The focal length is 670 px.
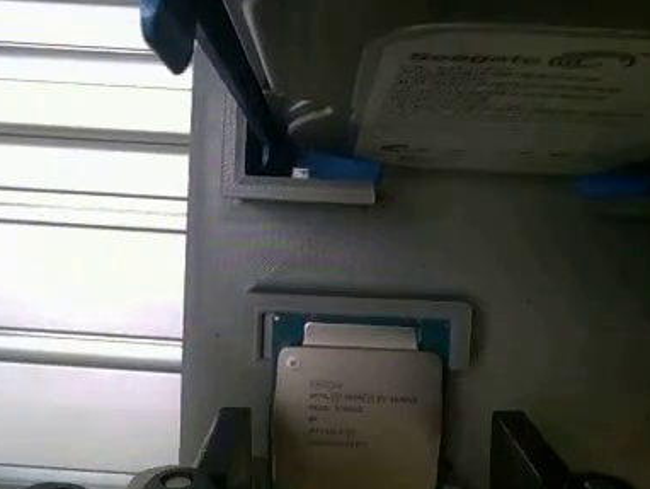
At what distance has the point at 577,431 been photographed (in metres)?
0.182

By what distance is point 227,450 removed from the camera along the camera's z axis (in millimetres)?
123

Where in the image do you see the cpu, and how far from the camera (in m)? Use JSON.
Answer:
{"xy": [356, 416], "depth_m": 0.169}

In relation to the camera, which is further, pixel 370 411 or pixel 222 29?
pixel 370 411

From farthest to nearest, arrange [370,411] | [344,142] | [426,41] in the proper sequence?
[370,411]
[344,142]
[426,41]

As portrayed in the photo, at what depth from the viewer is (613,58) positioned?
0.217 ft

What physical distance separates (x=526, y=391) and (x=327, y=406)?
55 mm

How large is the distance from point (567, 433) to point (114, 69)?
15.9 centimetres

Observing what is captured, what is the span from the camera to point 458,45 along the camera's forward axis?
2.52 inches

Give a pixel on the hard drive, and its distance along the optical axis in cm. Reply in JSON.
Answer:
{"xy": [608, 92], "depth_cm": 8.0}

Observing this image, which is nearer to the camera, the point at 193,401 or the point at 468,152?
the point at 468,152

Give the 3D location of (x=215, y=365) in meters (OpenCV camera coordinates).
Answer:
(-0.030, 0.033, 0.181)

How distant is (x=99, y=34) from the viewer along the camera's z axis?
18.4cm

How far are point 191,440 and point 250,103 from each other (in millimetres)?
112

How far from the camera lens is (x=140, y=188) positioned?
18.6 centimetres

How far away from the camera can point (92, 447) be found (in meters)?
0.190

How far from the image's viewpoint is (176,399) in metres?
0.188

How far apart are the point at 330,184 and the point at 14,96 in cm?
10.2

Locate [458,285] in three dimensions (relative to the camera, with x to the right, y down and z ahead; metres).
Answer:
(0.036, 0.011, 0.179)
